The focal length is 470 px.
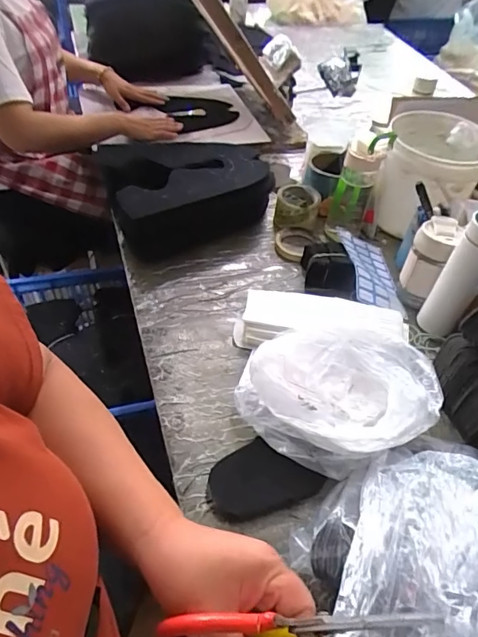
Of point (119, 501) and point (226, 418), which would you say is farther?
point (226, 418)

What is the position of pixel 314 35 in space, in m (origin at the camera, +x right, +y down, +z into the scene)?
(0.281, -1.051, 1.735)

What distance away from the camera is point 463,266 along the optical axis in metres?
0.738

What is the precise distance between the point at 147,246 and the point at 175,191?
12.3 cm

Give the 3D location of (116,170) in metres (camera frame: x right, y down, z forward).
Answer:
(-0.227, -0.273, 0.864)

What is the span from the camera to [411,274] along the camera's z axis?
32.75 inches

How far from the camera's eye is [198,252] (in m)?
0.902

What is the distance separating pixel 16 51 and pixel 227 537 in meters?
0.999

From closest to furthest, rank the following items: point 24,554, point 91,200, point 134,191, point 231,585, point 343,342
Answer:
point 24,554, point 231,585, point 343,342, point 134,191, point 91,200

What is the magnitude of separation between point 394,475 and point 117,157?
73.3 centimetres

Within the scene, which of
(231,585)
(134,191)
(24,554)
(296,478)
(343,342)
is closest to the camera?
(24,554)

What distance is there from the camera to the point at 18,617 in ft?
0.768

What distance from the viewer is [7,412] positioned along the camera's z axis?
11.86 inches

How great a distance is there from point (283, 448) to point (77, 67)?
1.102 meters

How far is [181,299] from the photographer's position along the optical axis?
0.813 m

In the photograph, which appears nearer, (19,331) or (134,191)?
(19,331)

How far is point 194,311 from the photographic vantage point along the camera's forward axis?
0.799 m

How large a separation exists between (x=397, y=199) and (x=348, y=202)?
0.099m

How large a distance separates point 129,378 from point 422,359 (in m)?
0.557

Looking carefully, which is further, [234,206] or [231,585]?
[234,206]

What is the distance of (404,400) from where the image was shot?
1.959 ft

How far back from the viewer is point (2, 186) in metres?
1.100

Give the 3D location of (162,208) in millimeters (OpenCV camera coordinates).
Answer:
(-134, -192, 817)
